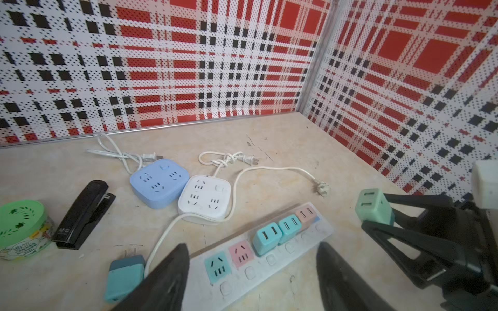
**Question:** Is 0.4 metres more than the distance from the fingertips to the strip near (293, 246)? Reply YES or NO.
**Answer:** YES.

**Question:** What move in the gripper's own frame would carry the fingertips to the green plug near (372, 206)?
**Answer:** Right 0.145 metres; down 0.059 metres; forward 0.098 metres.

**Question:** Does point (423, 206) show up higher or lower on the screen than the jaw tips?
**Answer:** Higher.

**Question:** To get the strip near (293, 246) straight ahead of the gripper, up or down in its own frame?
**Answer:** Down.

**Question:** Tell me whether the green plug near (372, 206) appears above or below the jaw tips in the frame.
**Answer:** Above.

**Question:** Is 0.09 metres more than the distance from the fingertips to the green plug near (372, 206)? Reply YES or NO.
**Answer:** NO.

